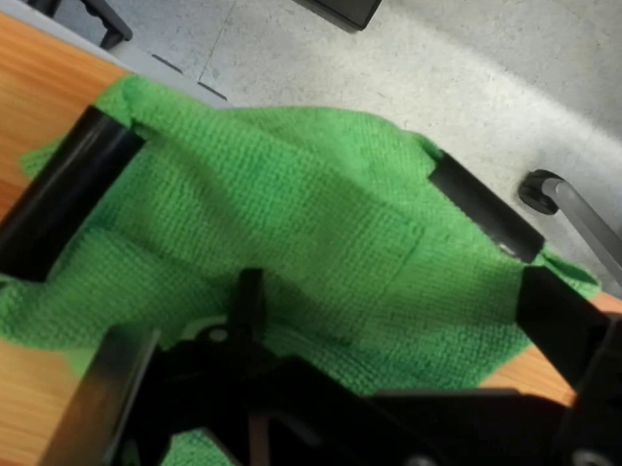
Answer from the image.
Input: how far away is the surface at (197, 134) from the camera in this shot
Tell me briefly.
Output: Estimated at 151 millimeters.
Input: Along the viewing direction, how far away is the rumpled green cloth located at (299, 207)? Tell me briefly.
Output: Close to 160 millimeters.
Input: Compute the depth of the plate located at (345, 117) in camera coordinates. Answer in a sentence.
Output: There isn't a plate in this view.
